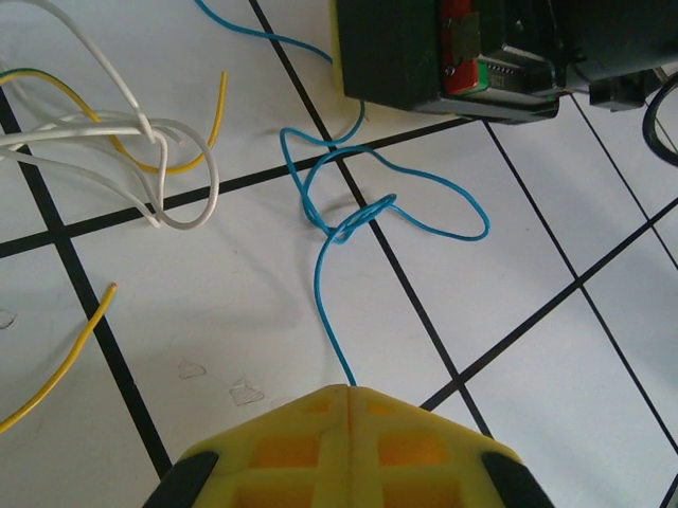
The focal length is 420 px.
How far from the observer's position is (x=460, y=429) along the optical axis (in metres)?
0.071

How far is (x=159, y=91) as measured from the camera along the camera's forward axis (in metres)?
0.144

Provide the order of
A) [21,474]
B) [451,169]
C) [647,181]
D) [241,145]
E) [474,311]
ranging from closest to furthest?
[21,474], [241,145], [474,311], [451,169], [647,181]

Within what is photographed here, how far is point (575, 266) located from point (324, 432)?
0.633 ft

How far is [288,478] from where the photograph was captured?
0.058m

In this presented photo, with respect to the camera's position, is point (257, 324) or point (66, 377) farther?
point (257, 324)

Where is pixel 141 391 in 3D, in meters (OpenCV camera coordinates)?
(-0.053, 0.036, 0.112)

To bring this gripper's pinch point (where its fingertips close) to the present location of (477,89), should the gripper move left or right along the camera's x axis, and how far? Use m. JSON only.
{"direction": "right", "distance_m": 0.032}

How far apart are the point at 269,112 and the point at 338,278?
0.229 feet

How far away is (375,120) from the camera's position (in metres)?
0.186

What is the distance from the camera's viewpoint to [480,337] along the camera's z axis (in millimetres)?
171

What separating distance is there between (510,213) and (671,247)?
0.144 metres

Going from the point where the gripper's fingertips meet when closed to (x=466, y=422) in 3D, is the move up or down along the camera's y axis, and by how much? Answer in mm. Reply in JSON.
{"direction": "down", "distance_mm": 28}

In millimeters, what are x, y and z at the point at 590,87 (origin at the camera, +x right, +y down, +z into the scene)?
(80, -53, 130)

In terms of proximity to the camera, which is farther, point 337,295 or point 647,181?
point 647,181

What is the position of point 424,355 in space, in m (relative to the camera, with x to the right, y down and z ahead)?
(0.033, 0.037, 0.156)

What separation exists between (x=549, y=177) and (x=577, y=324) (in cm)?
8.3

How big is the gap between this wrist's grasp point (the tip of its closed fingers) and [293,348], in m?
0.044

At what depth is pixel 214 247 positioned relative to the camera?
0.441ft

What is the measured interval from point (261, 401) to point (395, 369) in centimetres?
5.0

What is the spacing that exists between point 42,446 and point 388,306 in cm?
10.9

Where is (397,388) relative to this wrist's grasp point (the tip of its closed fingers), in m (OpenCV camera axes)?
(0.020, 0.012, 0.053)

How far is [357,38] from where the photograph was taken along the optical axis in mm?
128

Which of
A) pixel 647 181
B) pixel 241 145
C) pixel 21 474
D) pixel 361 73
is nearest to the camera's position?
pixel 21 474

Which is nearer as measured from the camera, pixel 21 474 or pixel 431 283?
pixel 21 474

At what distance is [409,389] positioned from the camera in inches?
5.84

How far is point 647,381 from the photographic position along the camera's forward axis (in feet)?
0.690
